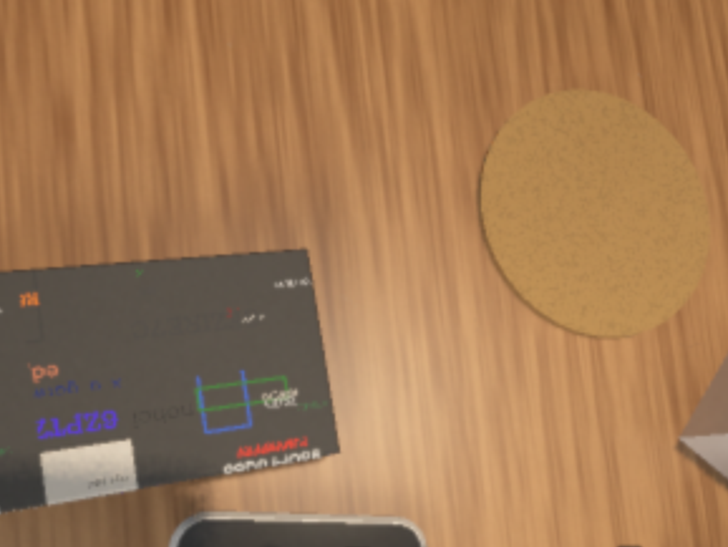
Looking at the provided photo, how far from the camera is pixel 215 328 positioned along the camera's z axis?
197 millimetres

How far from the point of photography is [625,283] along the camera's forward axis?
24.7cm

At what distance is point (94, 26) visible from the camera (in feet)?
0.803

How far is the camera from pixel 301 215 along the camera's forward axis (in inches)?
9.41

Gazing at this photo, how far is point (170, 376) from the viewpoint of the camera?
0.630 ft

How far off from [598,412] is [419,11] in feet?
0.512

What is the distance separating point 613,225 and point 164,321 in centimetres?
15.7

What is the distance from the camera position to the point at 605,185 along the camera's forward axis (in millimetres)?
257

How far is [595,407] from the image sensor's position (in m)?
0.237

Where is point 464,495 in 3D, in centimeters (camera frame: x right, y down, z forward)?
(3.3, 7.3, 22.2)

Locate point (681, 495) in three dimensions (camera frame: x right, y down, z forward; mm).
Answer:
(116, 81, 233)

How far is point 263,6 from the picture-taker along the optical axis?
256 mm

